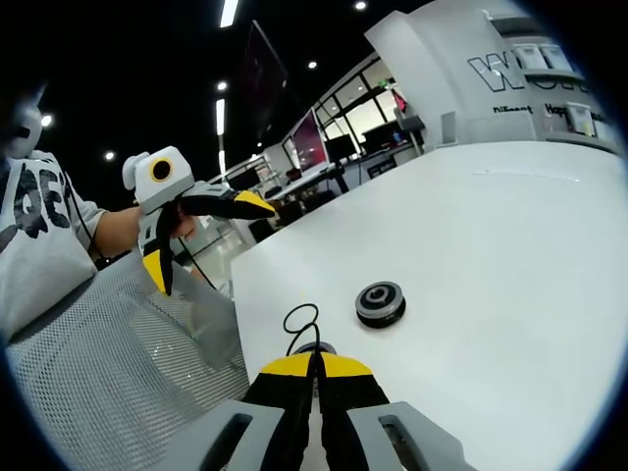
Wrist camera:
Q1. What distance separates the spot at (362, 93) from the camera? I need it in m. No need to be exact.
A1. around 2.77 metres

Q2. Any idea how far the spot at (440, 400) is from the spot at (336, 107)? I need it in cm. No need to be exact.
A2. around 442 centimetres

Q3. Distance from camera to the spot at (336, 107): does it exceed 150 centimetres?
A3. yep

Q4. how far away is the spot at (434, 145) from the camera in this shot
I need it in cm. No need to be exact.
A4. around 185 centimetres

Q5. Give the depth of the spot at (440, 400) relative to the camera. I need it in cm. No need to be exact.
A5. around 8 centimetres

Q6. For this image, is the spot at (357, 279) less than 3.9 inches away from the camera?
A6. nope

